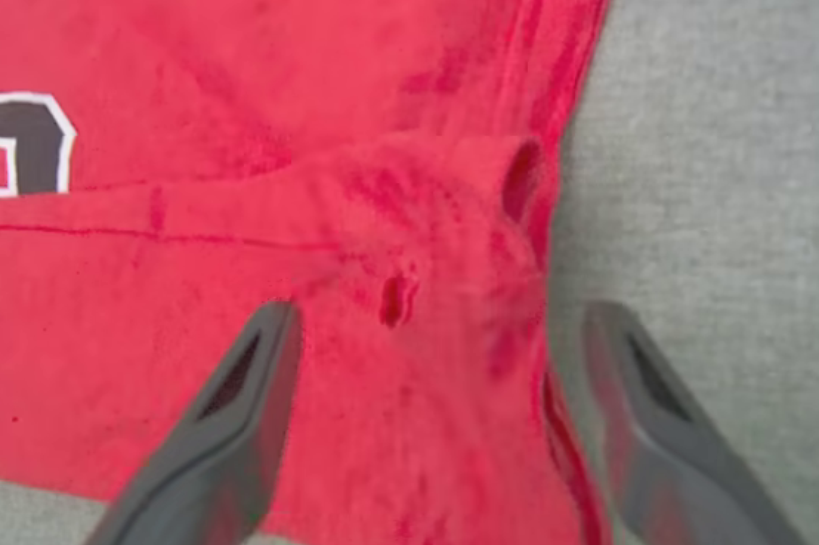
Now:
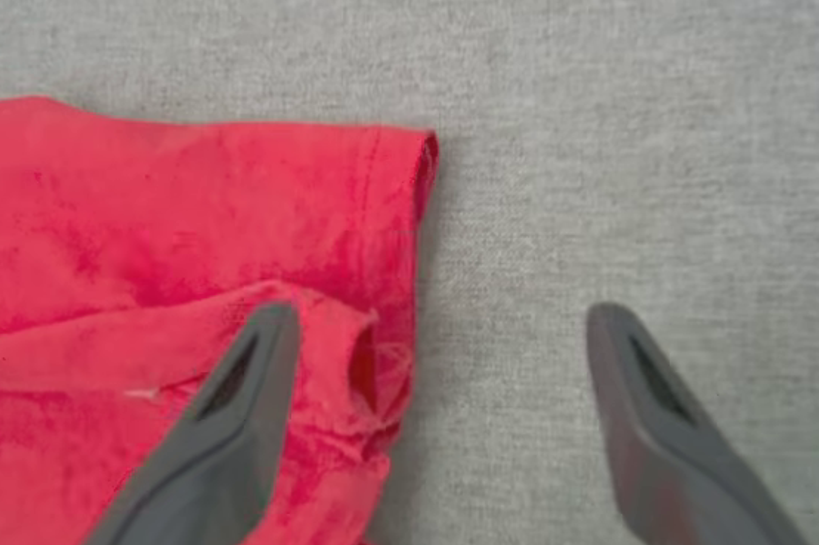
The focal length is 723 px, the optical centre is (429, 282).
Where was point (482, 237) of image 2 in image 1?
[676, 67]
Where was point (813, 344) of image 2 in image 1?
out of view
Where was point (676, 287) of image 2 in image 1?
out of view
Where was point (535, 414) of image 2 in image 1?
[742, 272]
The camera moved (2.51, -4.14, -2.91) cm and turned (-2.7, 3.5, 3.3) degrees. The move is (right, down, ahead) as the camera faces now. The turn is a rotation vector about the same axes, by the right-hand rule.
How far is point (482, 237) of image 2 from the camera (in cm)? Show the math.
Match in image 1: (676, 67)
Lens distortion: small
Without the rotation = (676, 67) rotated by (2.7, -3.5, -3.3) degrees = (617, 21)
Disparity in y = 21 − 237 = -216 px
Pixels from centre = 21 − 282 = -261 px
Depth = (focal length × move down − pixels from centre × move ahead) / disparity = (723 × (-4.14) − (-261) × (-2.91)) / (-216) = (-2993.22 − 759.51) / (-216) = -3752.73 / (-216) = 17.4 cm
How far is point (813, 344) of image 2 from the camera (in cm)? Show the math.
Match in image 1: out of view, so can't triangulate
Depth ≈ 15.2 cm
